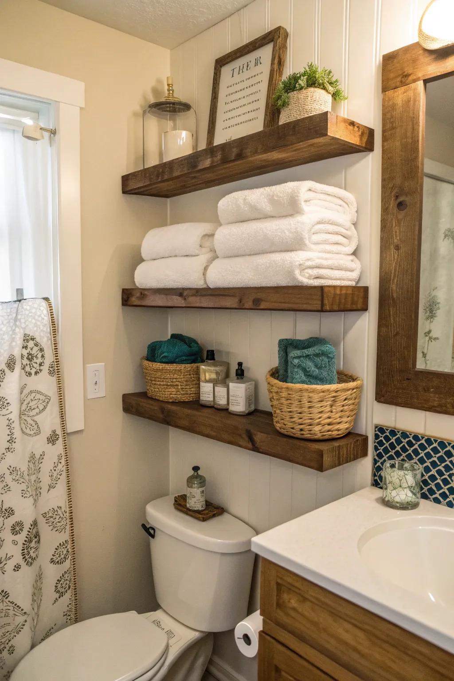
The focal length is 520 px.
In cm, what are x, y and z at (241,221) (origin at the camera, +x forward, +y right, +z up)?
(141, 4, 33)

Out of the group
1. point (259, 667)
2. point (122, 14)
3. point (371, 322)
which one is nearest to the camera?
point (259, 667)

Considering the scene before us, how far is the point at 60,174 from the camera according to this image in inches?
64.6

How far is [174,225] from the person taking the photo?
1659 mm

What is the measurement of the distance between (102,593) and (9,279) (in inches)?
45.1

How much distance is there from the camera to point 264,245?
51.4 inches

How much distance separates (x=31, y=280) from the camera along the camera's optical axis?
1723mm

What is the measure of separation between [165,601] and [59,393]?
0.78 metres

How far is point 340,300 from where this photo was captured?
4.08ft

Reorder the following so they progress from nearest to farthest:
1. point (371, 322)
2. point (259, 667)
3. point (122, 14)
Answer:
point (259, 667)
point (371, 322)
point (122, 14)

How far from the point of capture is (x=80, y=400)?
1.74 metres

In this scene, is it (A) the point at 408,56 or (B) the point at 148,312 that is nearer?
(A) the point at 408,56

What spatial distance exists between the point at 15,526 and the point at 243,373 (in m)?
0.82

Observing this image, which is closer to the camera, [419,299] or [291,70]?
[419,299]

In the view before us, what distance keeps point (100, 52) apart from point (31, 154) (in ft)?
1.36

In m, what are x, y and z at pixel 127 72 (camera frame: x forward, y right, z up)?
(1.80, -0.35, 0.94)

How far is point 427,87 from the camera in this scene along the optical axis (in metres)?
1.20

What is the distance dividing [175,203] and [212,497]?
109 cm

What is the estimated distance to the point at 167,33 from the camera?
1807mm

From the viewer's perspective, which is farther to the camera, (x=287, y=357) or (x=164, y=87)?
(x=164, y=87)

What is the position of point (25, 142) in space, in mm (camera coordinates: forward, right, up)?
(1684, -657, 645)

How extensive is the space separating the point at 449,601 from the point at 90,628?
3.41ft

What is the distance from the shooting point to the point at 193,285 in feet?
5.09
